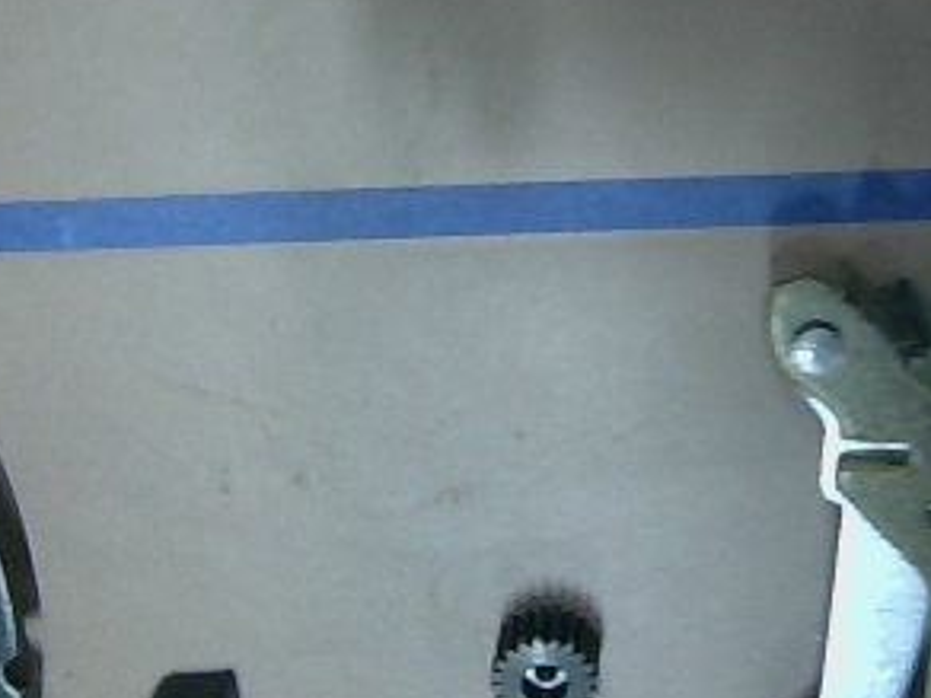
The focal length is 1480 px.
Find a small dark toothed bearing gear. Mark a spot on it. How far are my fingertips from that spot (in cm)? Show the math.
Where the fingertips would meet: pixel (684, 695), depth ≈ 16.0 cm
Small dark toothed bearing gear: pixel (543, 670), depth ≈ 29.1 cm
Forward = object depth − fingertip depth = 29.1 − 16.0 = 13.1 cm
Right of the fingertips ≈ -1.8 cm
Down from the fingertips ≈ 4.2 cm
Straight-line distance = √(forward² + right² + down²) = √(13.1² + (-1.8)² + 4.2²) = 13.9 cm
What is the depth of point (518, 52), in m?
0.26
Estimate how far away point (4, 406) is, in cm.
28.4
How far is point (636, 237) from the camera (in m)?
0.27
